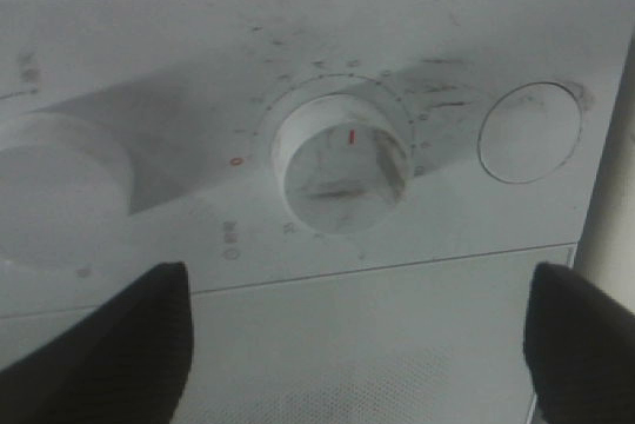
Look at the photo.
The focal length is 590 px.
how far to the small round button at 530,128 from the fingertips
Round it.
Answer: Approximately 9 cm.
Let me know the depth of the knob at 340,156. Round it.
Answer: Somewhere near 15 cm.
